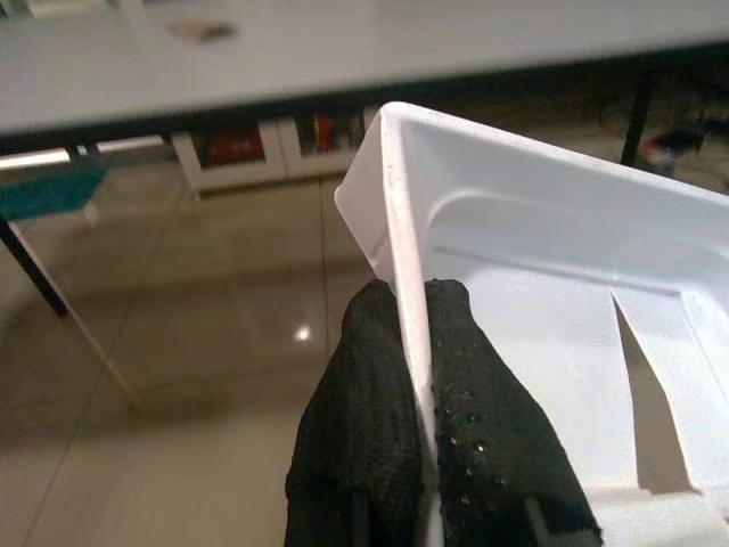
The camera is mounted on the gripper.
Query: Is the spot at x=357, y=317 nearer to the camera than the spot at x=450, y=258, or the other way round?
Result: Of the two, the spot at x=450, y=258 and the spot at x=357, y=317, the one nearest the camera is the spot at x=357, y=317.
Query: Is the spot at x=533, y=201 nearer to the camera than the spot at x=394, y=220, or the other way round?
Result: Of the two, the spot at x=394, y=220 and the spot at x=533, y=201, the one nearest the camera is the spot at x=394, y=220.
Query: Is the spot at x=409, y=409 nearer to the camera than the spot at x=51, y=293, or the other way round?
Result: Of the two, the spot at x=51, y=293 and the spot at x=409, y=409, the one nearest the camera is the spot at x=409, y=409.
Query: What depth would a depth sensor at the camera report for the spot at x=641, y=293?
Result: Measured from the camera, the spot at x=641, y=293 is 16.7 cm away.
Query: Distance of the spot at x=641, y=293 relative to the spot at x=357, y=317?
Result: In the real scene, the spot at x=357, y=317 and the spot at x=641, y=293 are separated by 14.0 cm, point to point.
